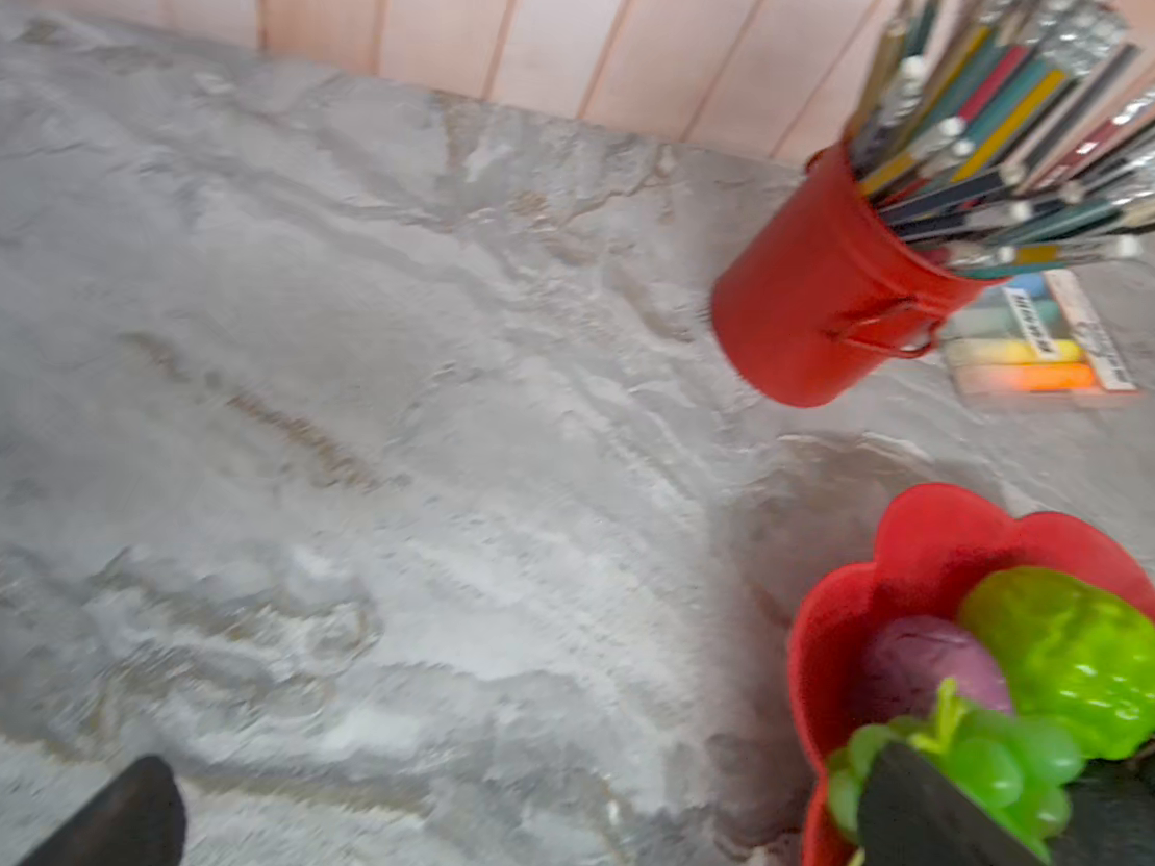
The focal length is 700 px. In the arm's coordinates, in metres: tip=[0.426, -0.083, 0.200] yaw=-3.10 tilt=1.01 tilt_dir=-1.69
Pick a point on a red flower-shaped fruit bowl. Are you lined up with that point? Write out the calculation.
Red flower-shaped fruit bowl: pixel (946, 539)
Spot straight below the gripper: (382, 814)
Error right in the picture ≈ 0.248 m
Error up in the picture ≈ 0.102 m
Picture right, in the arm's axes = (cos(yaw), sin(yaw)) = (cos(-3.10), sin(-3.10)) = (-0.999, -0.042)
Picture up, in the arm's axes = (-sin(yaw), cos(yaw)) = (0.042, -0.999)
Move = error right × picture right + error up × picture up = 0.248 × (-0.999, -0.042) + 0.102 × (0.042, -0.999) = (-0.243, -0.112) m
Target = tip + move = (0.426, -0.083) + (-0.243, -0.112) = (0.183, -0.195) m
Distance to move = √((-0.243)² + (-0.112)²) = 0.268 m
Lined up (within 0.02 m)? 0.268 ≥ 0.02, so no
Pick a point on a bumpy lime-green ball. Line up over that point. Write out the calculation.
Bumpy lime-green ball: pixel (1084, 657)
Spot straight below the gripper: (382, 814)
Error right in the picture ≈ 0.266 m
Error up in the picture ≈ 0.048 m
Picture right, in the arm's axes = (cos(yaw), sin(yaw)) = (cos(-3.10), sin(-3.10)) = (-0.999, -0.042)
Picture up, in the arm's axes = (-sin(yaw), cos(yaw)) = (0.042, -0.999)
Move = error right × picture right + error up × picture up = 0.266 × (-0.999, -0.042) + 0.048 × (0.042, -0.999) = (-0.264, -0.059) m
Target = tip + move = (0.426, -0.083) + (-0.264, -0.059) = (0.162, -0.142) m
Distance to move = √((-0.264)² + (-0.059)²) = 0.271 m
Already lined up (within 0.02 m)? 0.271 ≥ 0.02, so no
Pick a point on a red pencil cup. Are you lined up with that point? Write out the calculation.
Red pencil cup: pixel (827, 301)
Spot straight below the gripper: (382, 814)
Error right in the picture ≈ 0.178 m
Error up in the picture ≈ 0.189 m
Picture right, in the arm's axes = (cos(yaw), sin(yaw)) = (cos(-3.10), sin(-3.10)) = (-0.999, -0.042)
Picture up, in the arm's axes = (-sin(yaw), cos(yaw)) = (0.042, -0.999)
Move = error right × picture right + error up × picture up = 0.178 × (-0.999, -0.042) + 0.189 × (0.042, -0.999) = (-0.170, -0.196) m
Target = tip + move = (0.426, -0.083) + (-0.170, -0.196) = (0.256, -0.279) m
Distance to move = √((-0.170)² + (-0.196)²) = 0.259 m
Lined up (within 0.02 m)? 0.259 ≥ 0.02, so no
